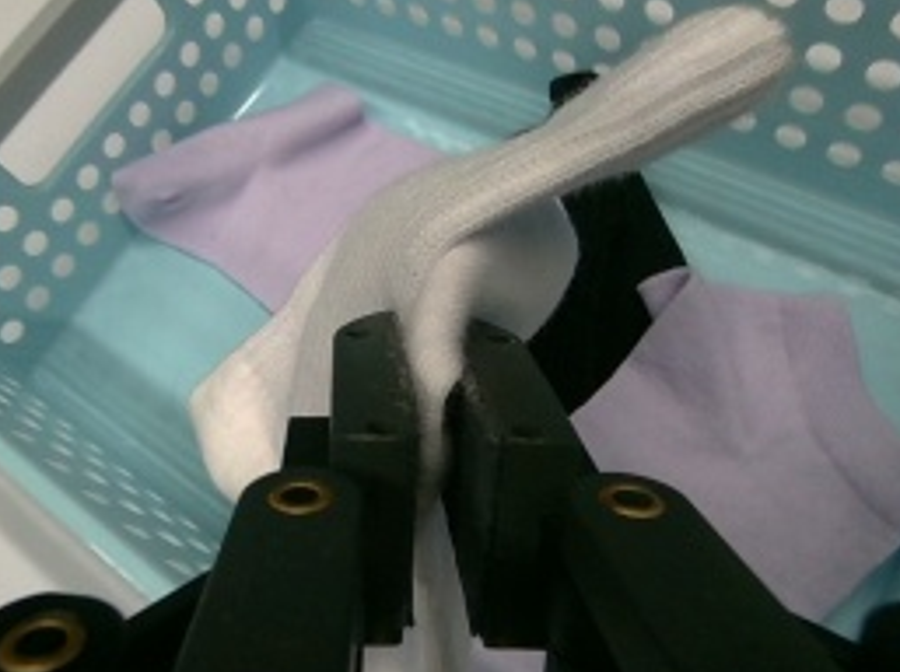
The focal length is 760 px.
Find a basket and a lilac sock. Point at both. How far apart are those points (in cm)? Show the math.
Basket: pixel (898, 190), depth ≈ 21.4 cm
Lilac sock: pixel (250, 194), depth ≈ 28.7 cm
Gap across the image ≈ 19.5 cm
Depth gap = 28.7 − 21.4 = 7.3 cm
Distance = √(gap across the image² + depth gap²) = √(19.5² + 7.3²) = 20.8 cm
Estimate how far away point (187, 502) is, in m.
0.246
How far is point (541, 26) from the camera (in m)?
0.245
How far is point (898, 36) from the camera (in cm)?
17.9
